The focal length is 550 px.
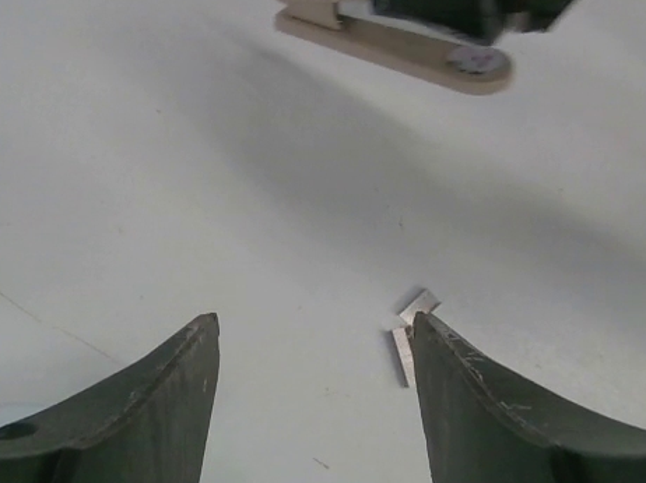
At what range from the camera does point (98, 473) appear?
70 millimetres

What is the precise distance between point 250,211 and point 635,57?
322 mm

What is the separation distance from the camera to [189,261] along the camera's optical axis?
1.110ft

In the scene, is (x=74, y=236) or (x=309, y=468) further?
(x=74, y=236)

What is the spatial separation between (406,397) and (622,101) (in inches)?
10.91

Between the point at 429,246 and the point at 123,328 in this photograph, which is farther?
the point at 429,246

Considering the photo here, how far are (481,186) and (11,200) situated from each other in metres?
0.31

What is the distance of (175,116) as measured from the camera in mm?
372

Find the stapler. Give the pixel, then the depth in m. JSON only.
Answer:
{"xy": [392, 39], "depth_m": 0.295}

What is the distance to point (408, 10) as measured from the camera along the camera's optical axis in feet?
0.88

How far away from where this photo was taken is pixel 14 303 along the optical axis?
321 mm

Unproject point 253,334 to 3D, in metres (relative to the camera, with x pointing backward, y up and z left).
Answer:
(-0.327, -0.056, 0.042)

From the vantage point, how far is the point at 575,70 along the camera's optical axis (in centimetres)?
41.3

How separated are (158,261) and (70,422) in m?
0.27

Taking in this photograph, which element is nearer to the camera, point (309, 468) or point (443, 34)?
point (443, 34)

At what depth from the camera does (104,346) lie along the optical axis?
31.7 centimetres

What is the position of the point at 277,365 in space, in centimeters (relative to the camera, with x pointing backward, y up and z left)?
(-32.2, -7.3, 2.7)

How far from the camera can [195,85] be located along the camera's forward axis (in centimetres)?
38.2
